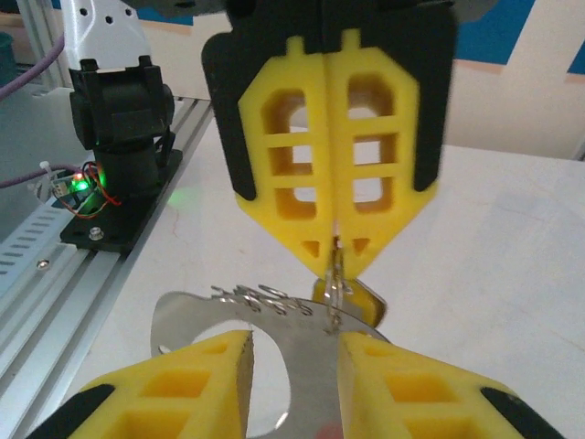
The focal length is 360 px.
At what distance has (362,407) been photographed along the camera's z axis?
67 millimetres

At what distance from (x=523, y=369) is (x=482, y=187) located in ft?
0.990

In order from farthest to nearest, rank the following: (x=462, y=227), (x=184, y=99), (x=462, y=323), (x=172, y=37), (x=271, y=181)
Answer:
(x=184, y=99)
(x=172, y=37)
(x=462, y=227)
(x=462, y=323)
(x=271, y=181)

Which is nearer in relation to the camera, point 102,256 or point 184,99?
point 102,256

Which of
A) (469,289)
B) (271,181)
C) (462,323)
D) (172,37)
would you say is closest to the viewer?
(271,181)

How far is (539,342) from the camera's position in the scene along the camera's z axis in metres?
0.313

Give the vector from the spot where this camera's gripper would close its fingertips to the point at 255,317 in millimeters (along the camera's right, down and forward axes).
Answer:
(-12, -3, 20)

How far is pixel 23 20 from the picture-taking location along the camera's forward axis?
1.996 ft

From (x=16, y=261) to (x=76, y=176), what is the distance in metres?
0.105

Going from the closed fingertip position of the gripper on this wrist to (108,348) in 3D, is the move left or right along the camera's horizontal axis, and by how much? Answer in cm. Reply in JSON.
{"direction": "left", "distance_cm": 13.7}

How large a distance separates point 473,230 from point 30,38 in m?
0.747

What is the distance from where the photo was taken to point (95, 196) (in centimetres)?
38.7

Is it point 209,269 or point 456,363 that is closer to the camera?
point 456,363

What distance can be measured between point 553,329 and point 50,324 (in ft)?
1.417

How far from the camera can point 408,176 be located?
0.084 meters

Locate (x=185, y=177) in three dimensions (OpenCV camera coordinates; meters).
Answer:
(-0.135, -0.053, 0.458)

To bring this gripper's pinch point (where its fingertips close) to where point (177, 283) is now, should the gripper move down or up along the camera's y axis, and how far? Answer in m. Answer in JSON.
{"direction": "down", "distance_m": 0.024}

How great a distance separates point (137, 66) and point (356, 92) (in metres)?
0.305

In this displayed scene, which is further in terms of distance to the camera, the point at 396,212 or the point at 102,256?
the point at 102,256

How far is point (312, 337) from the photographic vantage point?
107 millimetres

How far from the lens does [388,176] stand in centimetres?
8.5

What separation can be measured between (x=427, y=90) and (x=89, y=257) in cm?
34.8

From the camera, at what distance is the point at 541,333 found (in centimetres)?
32.2

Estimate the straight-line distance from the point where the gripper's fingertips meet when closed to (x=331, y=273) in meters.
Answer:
0.022

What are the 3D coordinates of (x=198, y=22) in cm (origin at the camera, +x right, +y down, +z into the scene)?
(-15.0, -32.2, 58.2)

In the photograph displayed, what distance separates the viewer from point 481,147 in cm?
70.0

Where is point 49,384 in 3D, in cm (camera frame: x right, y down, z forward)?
(-16.4, 11.2, 24.2)
